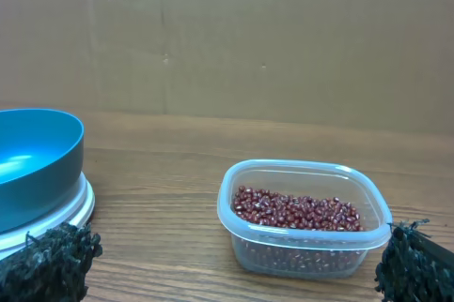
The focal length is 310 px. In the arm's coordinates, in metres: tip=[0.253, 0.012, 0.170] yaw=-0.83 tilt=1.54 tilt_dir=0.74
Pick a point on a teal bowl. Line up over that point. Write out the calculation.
Teal bowl: pixel (7, 167)
Spot straight below the gripper: below the image
Error right in the image ≈ -0.269 m
Error up in the image ≈ 0.229 m
Image right, in the arm's axes = (cos(yaw), sin(yaw)) = (cos(-0.83), sin(-0.83)) = (0.675, -0.738)
Image up, in the arm's axes = (-sin(yaw), cos(yaw)) = (0.738, 0.675)
Move = error right × image right + error up × image up = -0.269 × (0.675, -0.738) + 0.229 × (0.738, 0.675) = (-0.013, 0.353) m
New position = tip + move = (0.253, 0.012) + (-0.013, 0.353) = (0.240, 0.365) m
Length of the move = √((-0.013)² + 0.353²) = 0.353 m
Lined up before moving (within 0.02 m)? 0.353 ≥ 0.02, so no
